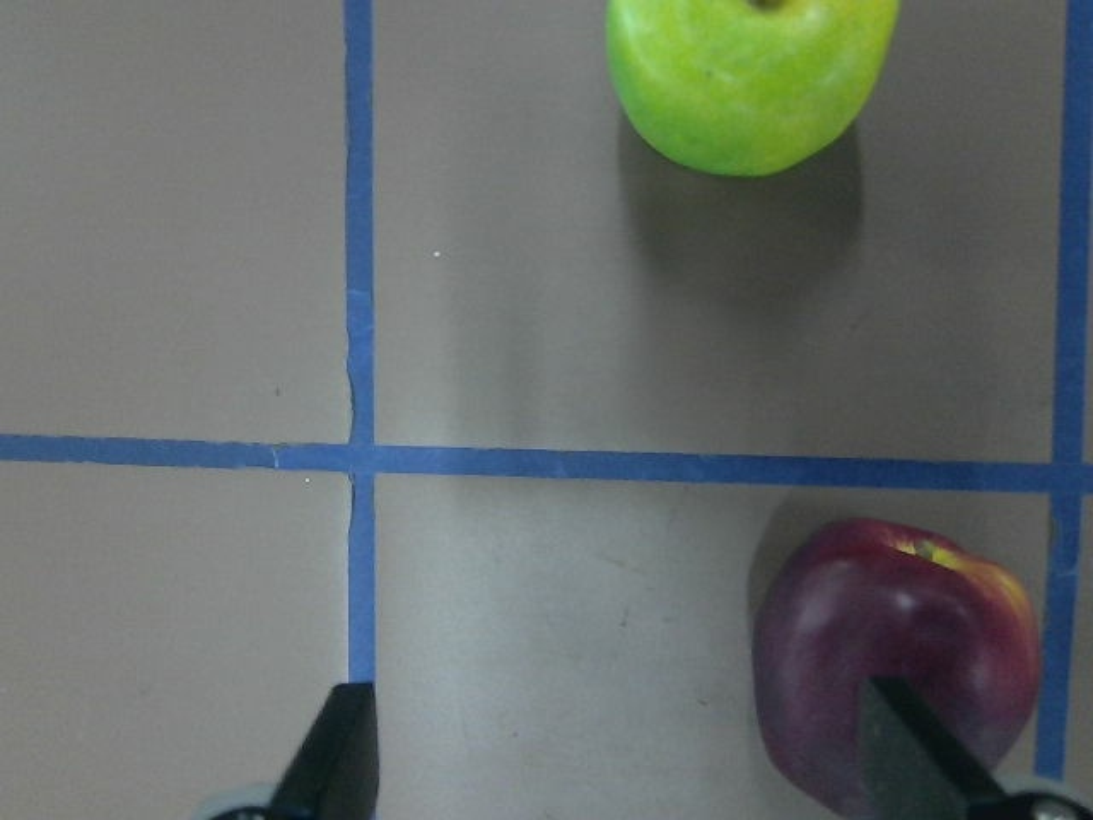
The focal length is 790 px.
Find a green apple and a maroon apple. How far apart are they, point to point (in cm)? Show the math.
Green apple: at (735, 86), depth: about 20.3 cm
Maroon apple: at (878, 597), depth: about 21.4 cm
Gap in the image plane: about 14.0 cm
Depth gap = 21.4 - 20.3 = 1.1 cm
Distance = sqrt(gap in the image plane^2 + depth gap^2) = sqrt(14.0^2 + 1.1^2) = 14.0 cm
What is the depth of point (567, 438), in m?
0.28
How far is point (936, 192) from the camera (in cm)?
26.3
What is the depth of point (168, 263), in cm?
28.5
